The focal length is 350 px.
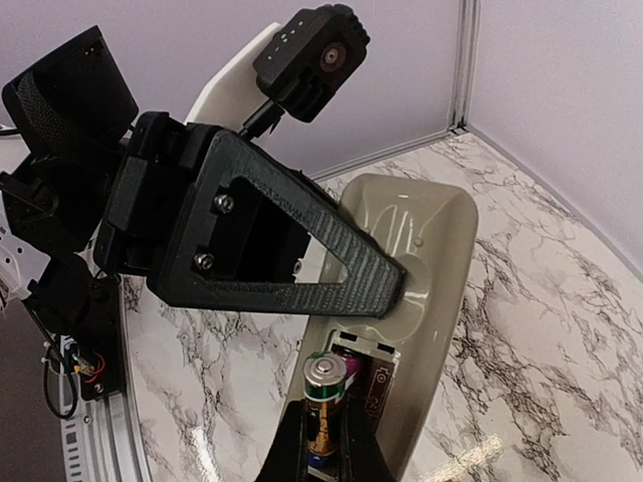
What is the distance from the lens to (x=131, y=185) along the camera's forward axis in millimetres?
109

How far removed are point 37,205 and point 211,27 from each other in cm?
37.1

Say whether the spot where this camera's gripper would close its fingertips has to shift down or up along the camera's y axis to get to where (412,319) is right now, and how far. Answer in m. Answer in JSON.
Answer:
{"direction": "up", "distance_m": 0.027}

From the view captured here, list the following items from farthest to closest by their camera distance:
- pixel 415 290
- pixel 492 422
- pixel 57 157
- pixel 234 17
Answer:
pixel 234 17
pixel 492 422
pixel 57 157
pixel 415 290

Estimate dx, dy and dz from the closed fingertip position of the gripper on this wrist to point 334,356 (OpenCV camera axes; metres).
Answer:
(0.003, -0.022, -0.013)

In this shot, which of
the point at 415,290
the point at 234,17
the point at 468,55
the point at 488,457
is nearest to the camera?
the point at 415,290

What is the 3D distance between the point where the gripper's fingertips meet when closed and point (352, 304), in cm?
3.4

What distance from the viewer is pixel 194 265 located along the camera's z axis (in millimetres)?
114

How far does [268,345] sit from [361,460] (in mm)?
343

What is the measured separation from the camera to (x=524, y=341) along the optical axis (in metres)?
0.347

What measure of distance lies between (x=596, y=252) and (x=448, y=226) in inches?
19.78

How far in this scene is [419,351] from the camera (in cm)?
9.7

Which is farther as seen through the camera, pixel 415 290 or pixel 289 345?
pixel 289 345

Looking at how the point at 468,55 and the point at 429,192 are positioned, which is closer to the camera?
the point at 429,192

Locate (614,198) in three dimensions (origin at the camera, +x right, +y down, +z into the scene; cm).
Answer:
(49.0, -6.5, 41.3)

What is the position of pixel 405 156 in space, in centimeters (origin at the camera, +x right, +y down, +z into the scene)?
(16.7, -15.0, 60.6)

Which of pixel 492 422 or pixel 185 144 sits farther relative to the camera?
pixel 492 422

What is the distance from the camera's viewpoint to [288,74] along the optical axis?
133 millimetres

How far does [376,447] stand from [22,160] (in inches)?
10.32

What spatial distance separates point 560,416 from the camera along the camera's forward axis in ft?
0.914

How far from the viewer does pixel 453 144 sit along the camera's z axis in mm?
619

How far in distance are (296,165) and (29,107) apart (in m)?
0.527

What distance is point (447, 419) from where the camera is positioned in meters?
0.306

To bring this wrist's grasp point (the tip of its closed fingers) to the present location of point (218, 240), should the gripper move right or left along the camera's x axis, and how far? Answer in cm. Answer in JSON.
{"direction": "left", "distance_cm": 3.5}

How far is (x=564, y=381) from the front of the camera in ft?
0.997

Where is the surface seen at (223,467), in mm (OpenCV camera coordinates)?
(-94, 237, 297)

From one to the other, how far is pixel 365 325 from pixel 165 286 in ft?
0.231
